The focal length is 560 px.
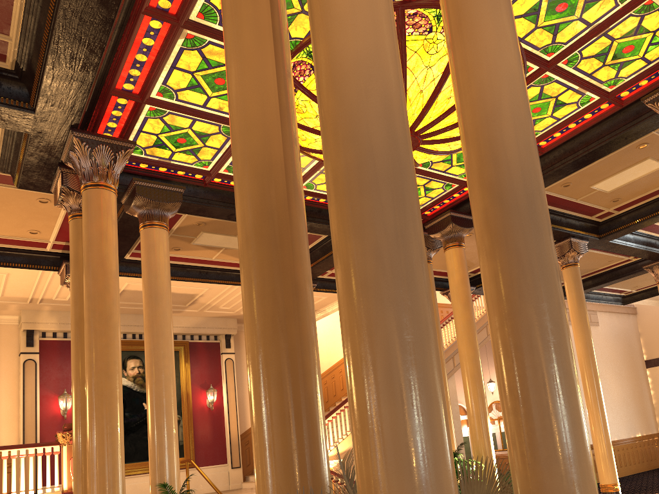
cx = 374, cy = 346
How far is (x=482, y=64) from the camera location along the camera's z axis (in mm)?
2640

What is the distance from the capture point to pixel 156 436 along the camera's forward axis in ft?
22.2

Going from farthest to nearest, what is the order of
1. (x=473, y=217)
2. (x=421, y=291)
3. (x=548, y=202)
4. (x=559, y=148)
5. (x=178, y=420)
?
(x=178, y=420)
(x=548, y=202)
(x=559, y=148)
(x=473, y=217)
(x=421, y=291)

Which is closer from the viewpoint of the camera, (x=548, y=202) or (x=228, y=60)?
(x=228, y=60)

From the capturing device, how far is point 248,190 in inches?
107

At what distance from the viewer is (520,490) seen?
239 centimetres

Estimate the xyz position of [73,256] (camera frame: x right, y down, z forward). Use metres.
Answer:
(-3.60, -1.08, 6.68)

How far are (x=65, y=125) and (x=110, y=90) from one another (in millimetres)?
611

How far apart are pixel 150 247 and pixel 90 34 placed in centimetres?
286

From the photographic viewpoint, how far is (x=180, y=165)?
747cm

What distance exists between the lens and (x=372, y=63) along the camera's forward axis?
2.09m

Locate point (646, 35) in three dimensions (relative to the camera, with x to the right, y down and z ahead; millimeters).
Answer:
(2913, -3375, 6070)

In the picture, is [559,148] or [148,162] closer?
[148,162]

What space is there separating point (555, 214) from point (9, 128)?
8.81 m

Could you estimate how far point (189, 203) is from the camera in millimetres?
7961

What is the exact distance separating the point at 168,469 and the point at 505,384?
17.7 feet

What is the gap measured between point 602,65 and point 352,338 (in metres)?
6.17

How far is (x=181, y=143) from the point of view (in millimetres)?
6966

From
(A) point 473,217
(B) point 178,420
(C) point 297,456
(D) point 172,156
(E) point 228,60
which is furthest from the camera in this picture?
(B) point 178,420

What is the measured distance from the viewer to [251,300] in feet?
8.66

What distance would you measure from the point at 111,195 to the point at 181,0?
2.26m

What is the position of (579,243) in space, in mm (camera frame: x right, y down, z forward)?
(4231, -2136, 11575)

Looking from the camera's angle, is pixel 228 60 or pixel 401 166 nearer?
pixel 401 166
